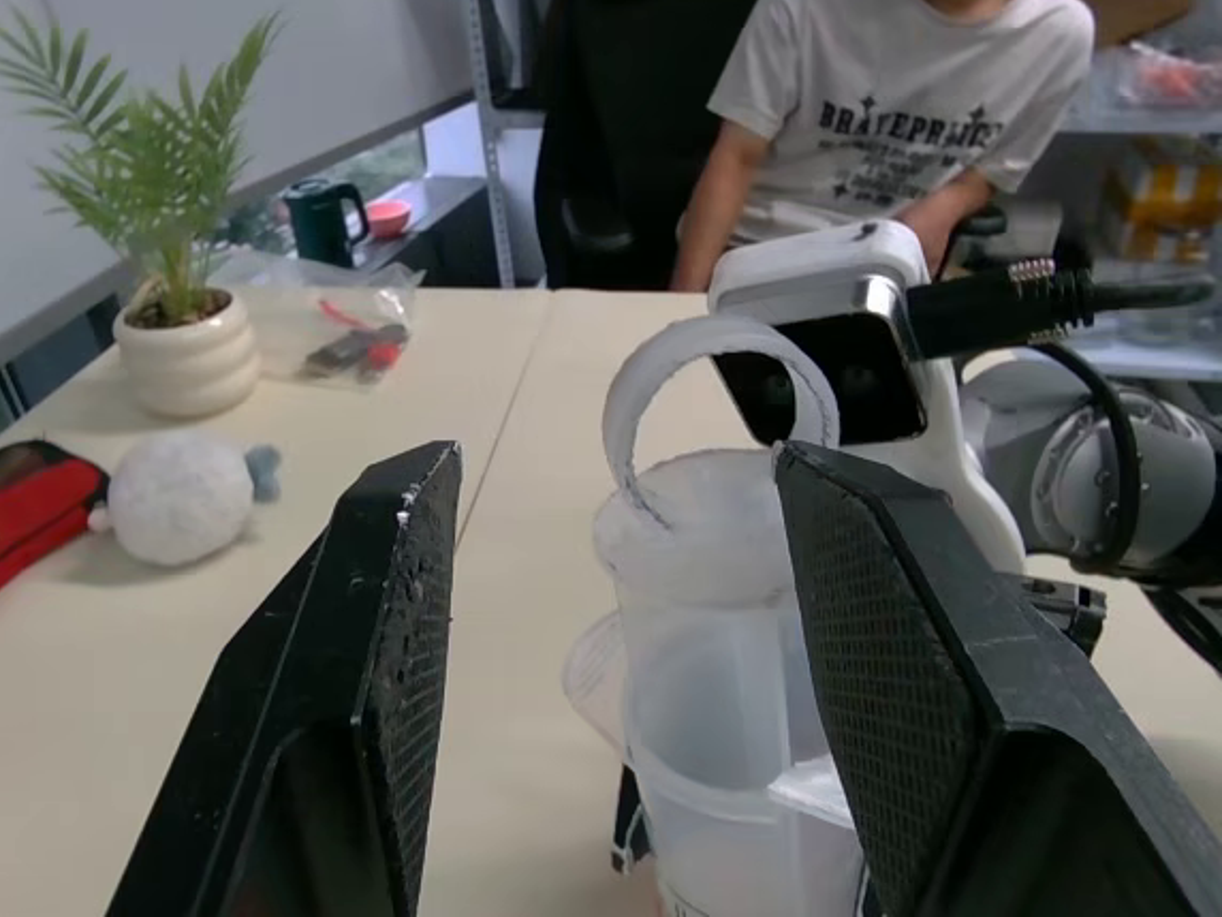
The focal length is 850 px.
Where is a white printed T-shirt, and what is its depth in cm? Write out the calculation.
Position in the image: (902, 86)
Edges: (714, 110), (1092, 37)
Span in the image = √((1092 - 714)² + (110 - 37)²) = 385 px
True span ≈ 47.2 cm
Depth = focal length × true span / span in the image = 850 × 47.2 / 385 = 104.2 cm
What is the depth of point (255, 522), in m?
0.51
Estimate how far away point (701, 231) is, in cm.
117.7
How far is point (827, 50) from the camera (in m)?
1.06
